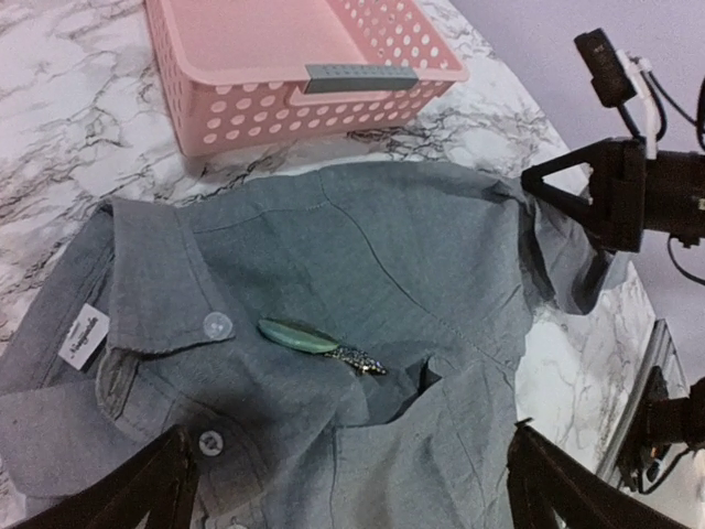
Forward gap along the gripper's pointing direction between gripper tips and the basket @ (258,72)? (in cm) 12.4 cm or so.
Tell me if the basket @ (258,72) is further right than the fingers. no
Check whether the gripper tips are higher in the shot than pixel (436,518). Yes.
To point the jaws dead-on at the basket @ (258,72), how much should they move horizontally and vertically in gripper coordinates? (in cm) Shift 4.5 cm to the left and 10.0 cm up.
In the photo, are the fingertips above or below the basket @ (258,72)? The fingertips appear below the basket @ (258,72) in the photo.
